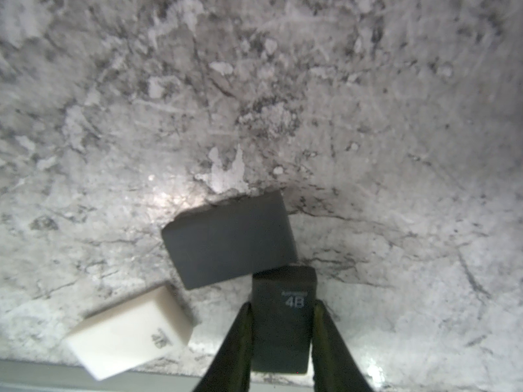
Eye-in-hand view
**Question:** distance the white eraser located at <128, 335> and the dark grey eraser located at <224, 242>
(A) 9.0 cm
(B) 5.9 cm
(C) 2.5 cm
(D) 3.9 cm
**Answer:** (B)

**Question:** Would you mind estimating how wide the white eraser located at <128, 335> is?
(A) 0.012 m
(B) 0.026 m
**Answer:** (B)

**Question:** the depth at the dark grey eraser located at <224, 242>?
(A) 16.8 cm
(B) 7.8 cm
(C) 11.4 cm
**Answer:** (B)

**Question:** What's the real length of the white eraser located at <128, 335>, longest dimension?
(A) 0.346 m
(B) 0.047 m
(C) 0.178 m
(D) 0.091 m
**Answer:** (B)

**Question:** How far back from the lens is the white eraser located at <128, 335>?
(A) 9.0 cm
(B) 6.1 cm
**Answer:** (A)

